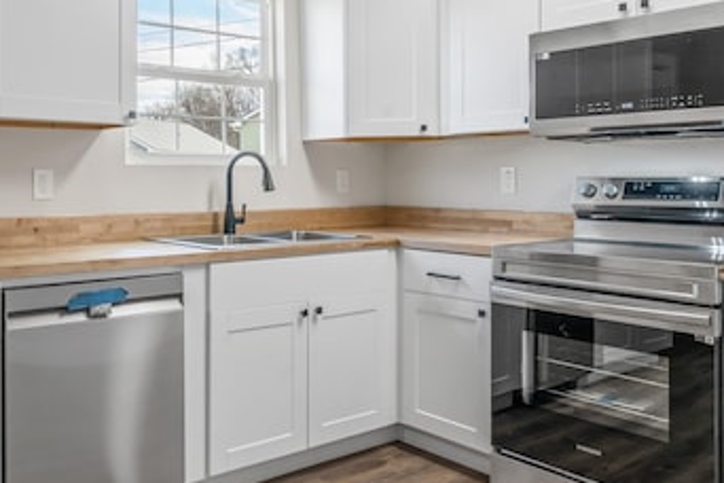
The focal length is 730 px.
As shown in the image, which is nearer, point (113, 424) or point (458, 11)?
point (113, 424)

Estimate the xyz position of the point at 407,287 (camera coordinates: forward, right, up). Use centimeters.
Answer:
(323, 18, -19)

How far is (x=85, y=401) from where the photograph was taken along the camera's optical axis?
2273 mm

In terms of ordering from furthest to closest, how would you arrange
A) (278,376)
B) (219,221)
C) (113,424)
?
(219,221)
(278,376)
(113,424)

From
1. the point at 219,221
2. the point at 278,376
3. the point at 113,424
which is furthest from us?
the point at 219,221

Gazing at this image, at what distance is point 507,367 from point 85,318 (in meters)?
1.53

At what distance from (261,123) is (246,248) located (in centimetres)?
111

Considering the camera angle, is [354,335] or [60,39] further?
[354,335]

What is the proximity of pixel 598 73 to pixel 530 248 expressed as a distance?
27.1 inches

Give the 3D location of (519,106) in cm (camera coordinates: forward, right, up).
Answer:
(314, 64, 56)

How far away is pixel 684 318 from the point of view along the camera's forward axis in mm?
2380

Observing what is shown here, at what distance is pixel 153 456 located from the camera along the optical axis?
2463 mm

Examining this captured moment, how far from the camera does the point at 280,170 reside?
3650mm

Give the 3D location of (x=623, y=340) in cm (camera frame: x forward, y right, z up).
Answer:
(253, 82, -31)

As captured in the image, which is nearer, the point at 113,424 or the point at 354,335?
the point at 113,424

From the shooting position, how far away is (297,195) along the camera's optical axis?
12.2 feet

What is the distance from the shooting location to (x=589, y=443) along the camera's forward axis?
8.63 ft

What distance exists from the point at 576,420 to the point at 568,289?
441 mm

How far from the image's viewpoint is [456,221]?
3.79m

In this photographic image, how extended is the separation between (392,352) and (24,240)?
162 cm

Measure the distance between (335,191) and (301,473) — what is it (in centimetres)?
149

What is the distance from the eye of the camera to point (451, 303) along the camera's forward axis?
3062 mm

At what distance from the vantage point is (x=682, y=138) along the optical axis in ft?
9.61
